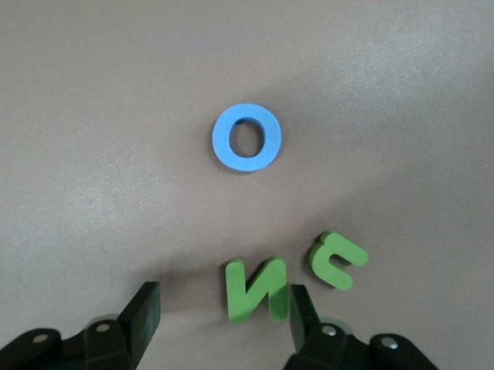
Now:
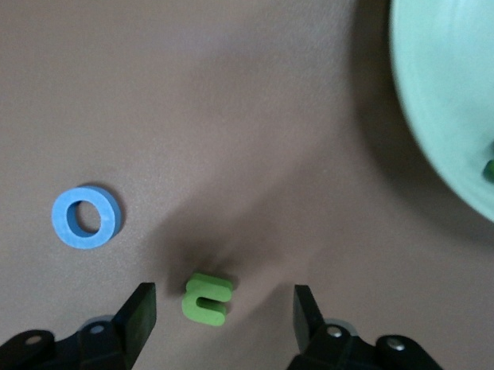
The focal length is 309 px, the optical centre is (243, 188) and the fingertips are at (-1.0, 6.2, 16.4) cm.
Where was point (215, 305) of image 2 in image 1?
[344, 267]
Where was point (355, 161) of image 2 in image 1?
out of view
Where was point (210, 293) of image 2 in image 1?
[346, 252]
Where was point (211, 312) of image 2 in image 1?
[340, 273]
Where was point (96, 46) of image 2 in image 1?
out of view
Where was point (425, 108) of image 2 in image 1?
out of view
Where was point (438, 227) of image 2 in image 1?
out of view
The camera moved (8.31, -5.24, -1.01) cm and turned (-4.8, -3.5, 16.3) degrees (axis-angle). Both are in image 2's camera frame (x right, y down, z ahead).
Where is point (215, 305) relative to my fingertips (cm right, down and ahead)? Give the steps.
Match in image 1: (344, 267)
Lens distortion: small
Without the rotation = (344, 267) rotated by (4.8, 3.5, -16.3) degrees = (378, 208)
Shift in x = 378 − 215 = 163 px
Pixels from centre = 378 − 243 = 135 px
Depth = (focal length × move right − pixels from centre × move ahead) / shift = (309 × 8.31 − 135 × (-1.01)) / 163 = (2567.79 − (-136.35)) / 163 = 2704.14 / 163 = 16.6 cm
Right of the camera = (x − centre x) × depth / focal length = (215 − 243) × 16.6 / 309 = -1.5 cm
Down from the camera = (y − centre y) × depth / focal length = (305 − 188) × 16.6 / 309 = 6.3 cm
From the fingertips = (right, down, depth) − fingertips = (-1.5, 6.3, 16.6) − (-1.0, 6.2, 16.4) = (-0.5, 0.1, 0.2) cm
Between the fingers? yes
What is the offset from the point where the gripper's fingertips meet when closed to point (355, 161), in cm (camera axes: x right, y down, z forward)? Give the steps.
Match in image 1: out of view, so can't triangulate
Depth ≈ 15.7 cm
Right of the camera = (x − centre x) × depth / focal length = (355 − 243) × 15.7 / 309 = 5.7 cm
Down from the camera = (y − centre y) × depth / focal length = (161 − 188) × 15.7 / 309 = -1.4 cm
From the fingertips = (right, down, depth) − fingertips = (5.7, -1.4, 15.7) − (-1.0, 6.2, 16.4) = (6.7, -7.6, -0.7) cm
Between the fingers? no
